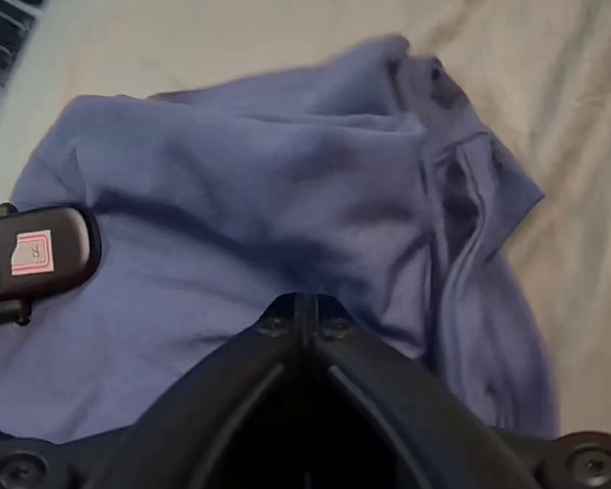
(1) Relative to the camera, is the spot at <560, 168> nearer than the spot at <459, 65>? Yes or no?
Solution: yes
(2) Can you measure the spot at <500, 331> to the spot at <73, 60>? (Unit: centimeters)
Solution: 53.0 cm
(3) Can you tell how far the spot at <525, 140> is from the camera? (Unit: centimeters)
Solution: 10.8 cm
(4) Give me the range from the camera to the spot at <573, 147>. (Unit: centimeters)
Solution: 9.9 cm
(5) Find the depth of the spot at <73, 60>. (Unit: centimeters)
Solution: 42.9 cm
